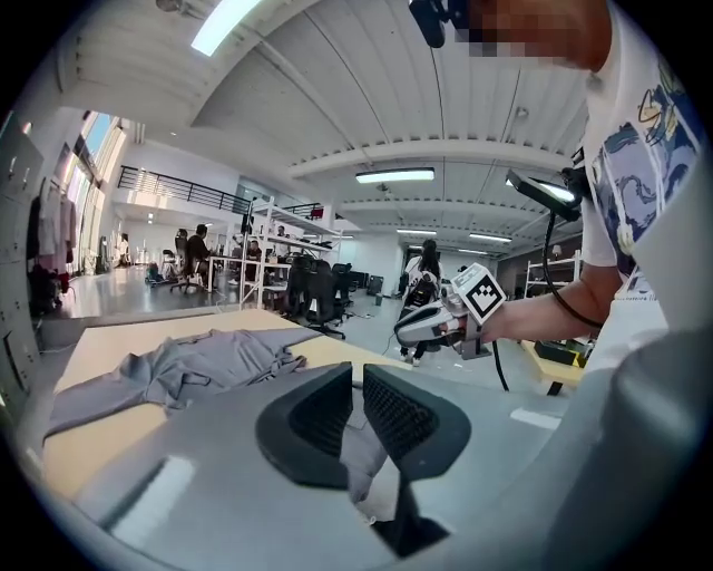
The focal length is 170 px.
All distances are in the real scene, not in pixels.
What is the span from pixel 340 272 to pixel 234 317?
233.1 centimetres

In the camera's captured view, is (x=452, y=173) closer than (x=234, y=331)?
No

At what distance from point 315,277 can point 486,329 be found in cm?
197.4

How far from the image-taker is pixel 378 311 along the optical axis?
4.55 metres

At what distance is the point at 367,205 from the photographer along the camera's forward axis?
409.5cm

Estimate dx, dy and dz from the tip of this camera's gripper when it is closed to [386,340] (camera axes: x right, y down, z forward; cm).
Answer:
(53.7, 92.7, 260.9)

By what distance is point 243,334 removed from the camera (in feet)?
2.03

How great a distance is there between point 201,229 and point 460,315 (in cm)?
419.2

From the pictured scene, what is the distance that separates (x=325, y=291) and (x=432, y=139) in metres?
2.38

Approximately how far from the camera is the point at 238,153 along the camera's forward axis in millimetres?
1914

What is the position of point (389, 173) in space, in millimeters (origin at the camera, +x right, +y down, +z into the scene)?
(505, -1549, 2110)

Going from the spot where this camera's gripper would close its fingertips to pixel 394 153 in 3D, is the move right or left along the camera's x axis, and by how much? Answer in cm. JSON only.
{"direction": "right", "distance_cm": 53.3}

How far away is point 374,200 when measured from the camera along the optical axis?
3.97 metres

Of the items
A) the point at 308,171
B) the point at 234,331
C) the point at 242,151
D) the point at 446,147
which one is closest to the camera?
the point at 234,331

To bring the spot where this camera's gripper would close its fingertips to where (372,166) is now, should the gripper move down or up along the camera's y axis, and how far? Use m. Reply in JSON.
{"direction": "up", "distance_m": 1.819}

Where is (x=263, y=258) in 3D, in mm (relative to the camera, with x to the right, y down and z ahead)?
(-1275, -347, 2200)

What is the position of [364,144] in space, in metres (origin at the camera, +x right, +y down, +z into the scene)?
(0.160, -1.973, 1.998)

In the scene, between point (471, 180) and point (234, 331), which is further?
point (471, 180)

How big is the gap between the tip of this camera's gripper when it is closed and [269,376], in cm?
44.7

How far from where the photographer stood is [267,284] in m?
2.51

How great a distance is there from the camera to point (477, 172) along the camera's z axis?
199.3cm

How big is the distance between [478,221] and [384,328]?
3.86m

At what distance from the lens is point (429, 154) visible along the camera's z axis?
5.624 feet

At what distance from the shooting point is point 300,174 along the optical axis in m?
2.74

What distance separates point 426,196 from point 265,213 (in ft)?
10.72

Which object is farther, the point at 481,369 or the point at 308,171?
the point at 308,171

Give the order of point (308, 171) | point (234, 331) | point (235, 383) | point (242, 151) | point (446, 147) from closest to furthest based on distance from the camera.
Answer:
1. point (235, 383)
2. point (234, 331)
3. point (446, 147)
4. point (242, 151)
5. point (308, 171)
